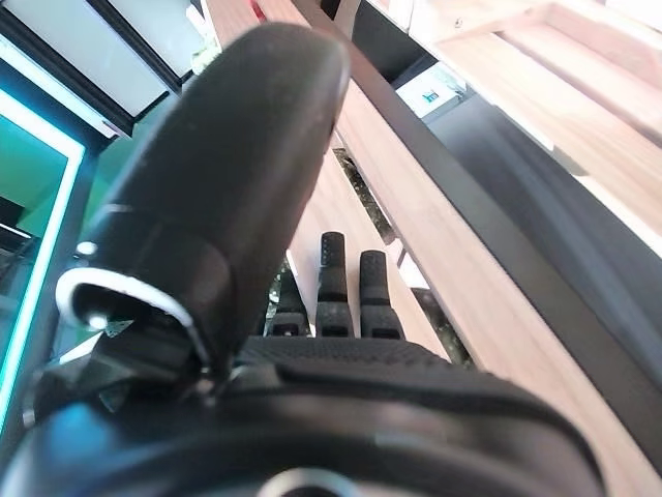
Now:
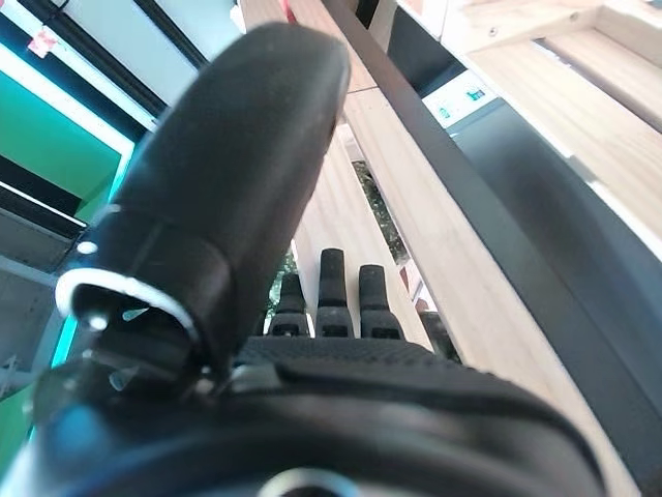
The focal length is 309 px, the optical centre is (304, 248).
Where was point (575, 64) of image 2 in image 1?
[534, 55]
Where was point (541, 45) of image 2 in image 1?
[501, 37]
